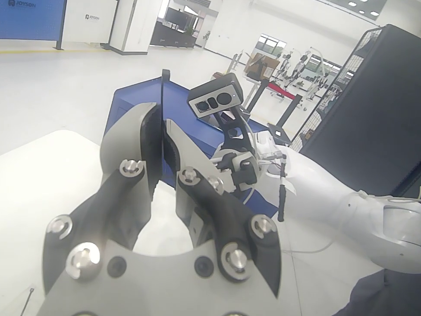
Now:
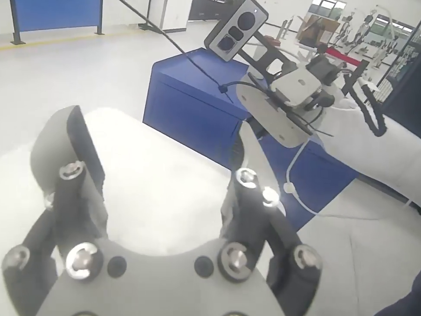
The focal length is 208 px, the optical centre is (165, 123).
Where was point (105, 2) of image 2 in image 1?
[66, 19]
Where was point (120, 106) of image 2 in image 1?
[76, 126]
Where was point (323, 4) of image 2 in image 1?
[267, 42]
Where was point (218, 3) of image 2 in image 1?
[178, 32]
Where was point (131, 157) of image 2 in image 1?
[89, 183]
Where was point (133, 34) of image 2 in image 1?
[94, 53]
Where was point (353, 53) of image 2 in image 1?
[291, 86]
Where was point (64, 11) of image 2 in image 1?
[21, 23]
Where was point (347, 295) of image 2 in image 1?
[291, 308]
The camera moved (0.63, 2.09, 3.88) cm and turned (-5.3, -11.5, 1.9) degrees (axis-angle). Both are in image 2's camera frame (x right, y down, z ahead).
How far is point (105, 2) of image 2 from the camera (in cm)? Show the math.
Match in image 1: (66, 19)
Lens distortion: small
Without the rotation = (66, 19) rotated by (5.3, 11.5, -1.9) degrees = (106, 5)
Shift in y = 5 - 2 = 3 px, too small to triangulate
Depth by eye: about 340.5 cm
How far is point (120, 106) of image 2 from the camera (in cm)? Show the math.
Match in image 1: (76, 126)
Lens distortion: small
Without the rotation = (76, 126) rotated by (5.3, 11.5, -1.9) degrees = (122, 109)
Shift in y = 109 - 106 = 3 px, too small to triangulate
Depth by eye: about 190.6 cm
